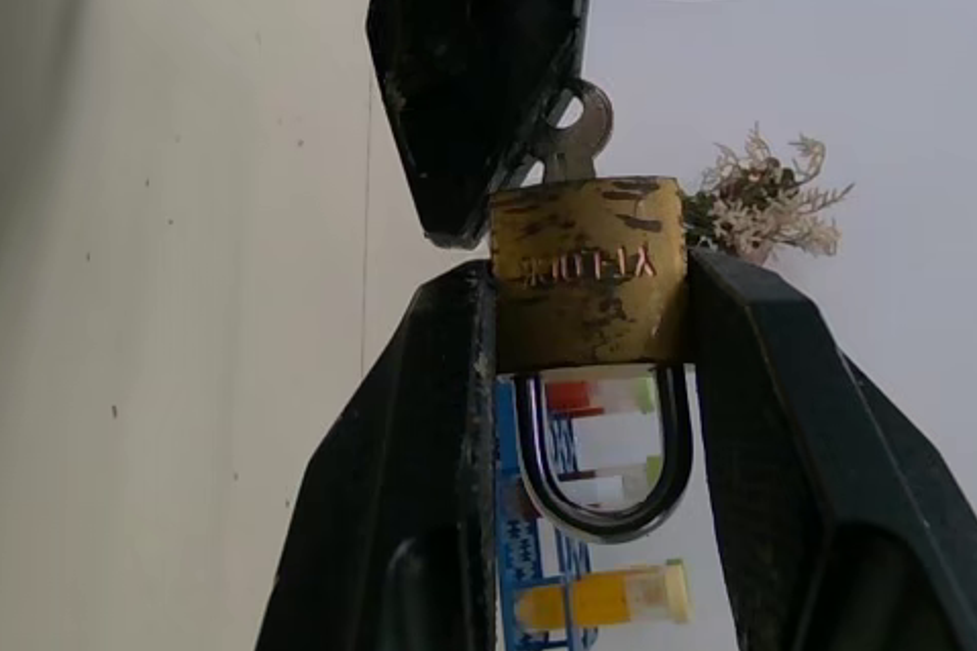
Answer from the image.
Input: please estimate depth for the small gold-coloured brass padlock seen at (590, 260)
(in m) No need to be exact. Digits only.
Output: 0.10
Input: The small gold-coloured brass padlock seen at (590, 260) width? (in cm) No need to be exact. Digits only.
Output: 2
